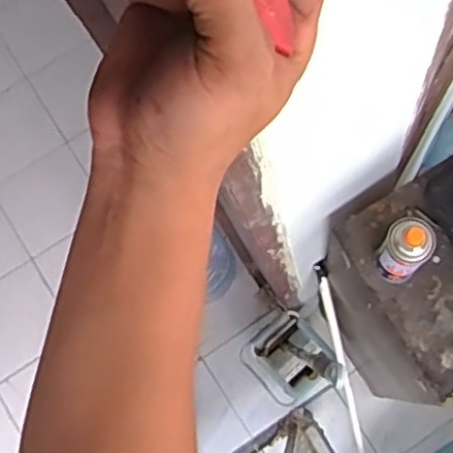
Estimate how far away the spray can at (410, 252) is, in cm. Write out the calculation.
Opposite edges: (406, 215), (406, 281)
Actual size ≈ 9.7 cm
Size in the image = 281 - 215 = 66 px
Focal length ≈ 670 px
Depth = focal length × actual size / size in the image = 670 × 9.7 / 66 = 98.5 cm
